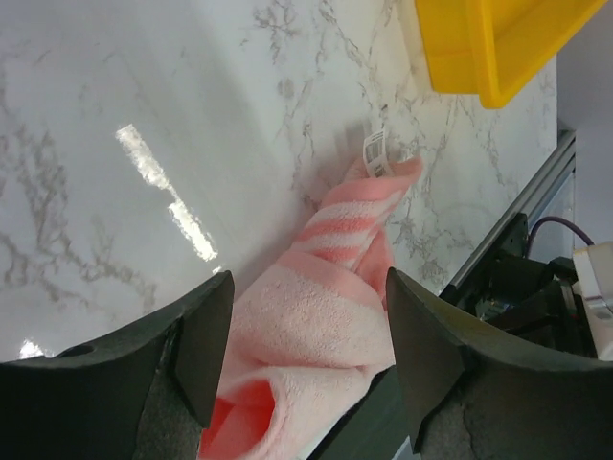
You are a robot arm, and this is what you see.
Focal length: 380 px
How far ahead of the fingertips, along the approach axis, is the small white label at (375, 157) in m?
0.150
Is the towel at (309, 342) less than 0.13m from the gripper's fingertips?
Yes
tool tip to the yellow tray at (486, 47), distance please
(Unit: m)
0.230
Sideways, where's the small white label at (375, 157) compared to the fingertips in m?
0.052 to the right
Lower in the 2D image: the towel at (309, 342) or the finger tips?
The towel at (309, 342)
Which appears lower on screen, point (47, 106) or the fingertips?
The fingertips
